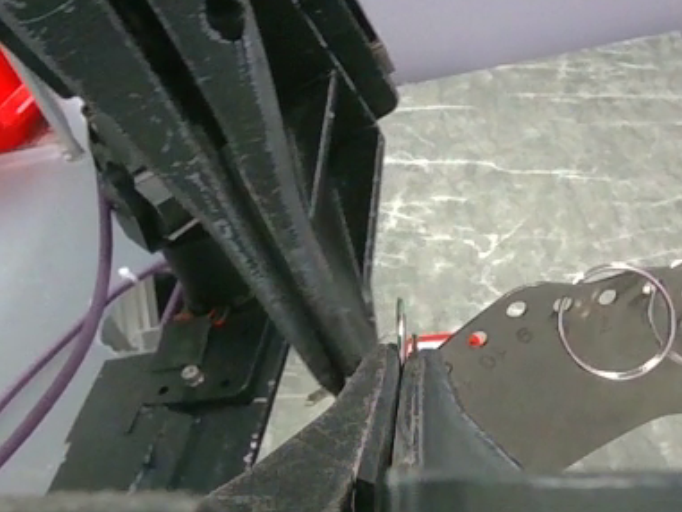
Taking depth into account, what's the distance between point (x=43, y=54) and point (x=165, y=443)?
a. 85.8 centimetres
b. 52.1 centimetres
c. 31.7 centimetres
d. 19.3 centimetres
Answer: c
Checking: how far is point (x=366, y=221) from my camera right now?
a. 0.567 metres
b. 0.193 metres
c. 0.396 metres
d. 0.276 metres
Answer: b
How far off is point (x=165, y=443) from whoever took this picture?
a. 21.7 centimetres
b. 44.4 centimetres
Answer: b
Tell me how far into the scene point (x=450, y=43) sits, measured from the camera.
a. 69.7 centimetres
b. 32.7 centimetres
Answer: a
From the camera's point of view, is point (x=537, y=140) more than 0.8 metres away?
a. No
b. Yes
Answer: a
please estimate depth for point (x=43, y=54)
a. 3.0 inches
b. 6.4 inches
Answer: b
